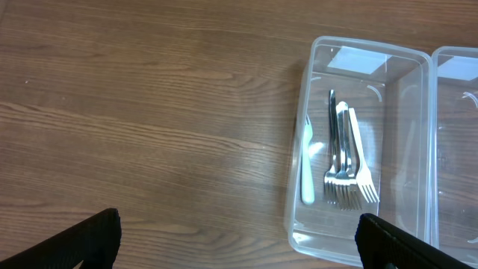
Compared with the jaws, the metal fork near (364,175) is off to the right.
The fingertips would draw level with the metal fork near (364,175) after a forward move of 27.6 cm.
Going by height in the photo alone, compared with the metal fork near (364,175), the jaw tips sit lower.
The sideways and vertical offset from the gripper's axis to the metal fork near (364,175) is 21.5 cm right and 17.4 cm down.
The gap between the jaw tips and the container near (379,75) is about 44.9 cm.
